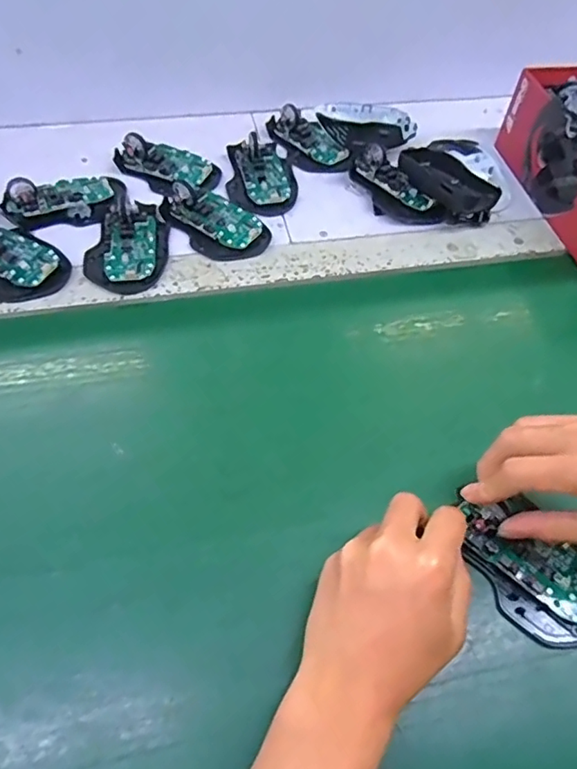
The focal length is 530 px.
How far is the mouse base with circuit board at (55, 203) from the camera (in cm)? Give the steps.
Edges: (3, 196), (124, 195)
Real size ≈ 12.1 cm
Apparent size = √((124 − 3)² + (196 − 195)²) = 121 px
Distance from the camera = focal length × real size / apparent size = 530 × 12.1 / 121 = 53.0 cm
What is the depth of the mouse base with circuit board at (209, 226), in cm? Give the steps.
Edges: (165, 197), (262, 252)
Real size ≈ 10.9 cm
Apparent size = √((262 − 165)² + (252 − 197)²) = 112 px
Distance from the camera = focal length × real size / apparent size = 530 × 10.9 / 112 = 51.6 cm
